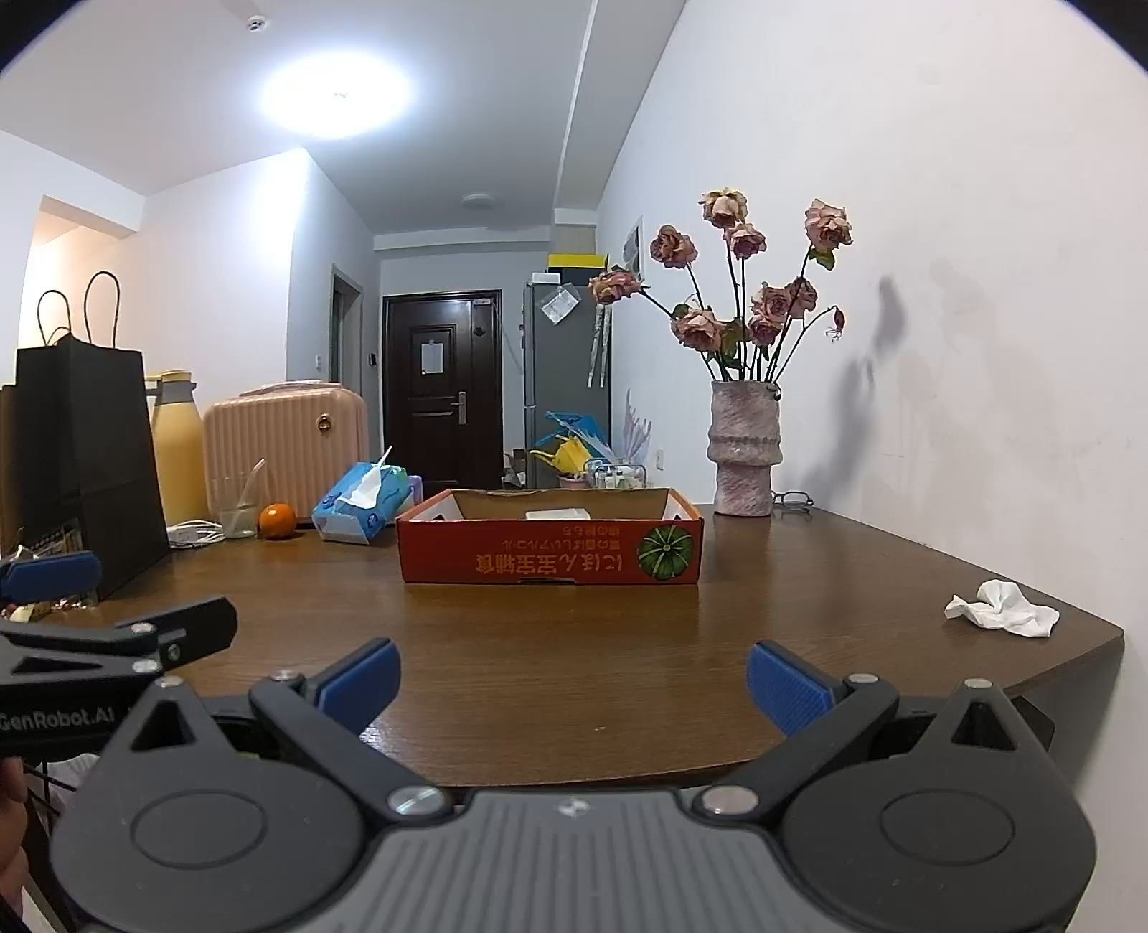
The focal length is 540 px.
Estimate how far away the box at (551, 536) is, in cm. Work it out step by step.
True size ≈ 32.4 cm
Edges: (397, 536), (702, 536)
Apparent size = 702 - 397 = 305 px
Distance from the camera = focal length * true size / apparent size = 540 * 32.4 / 305 = 57.4 cm
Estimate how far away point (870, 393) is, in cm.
82.1
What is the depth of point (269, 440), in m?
0.807
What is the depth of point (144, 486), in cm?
60.8
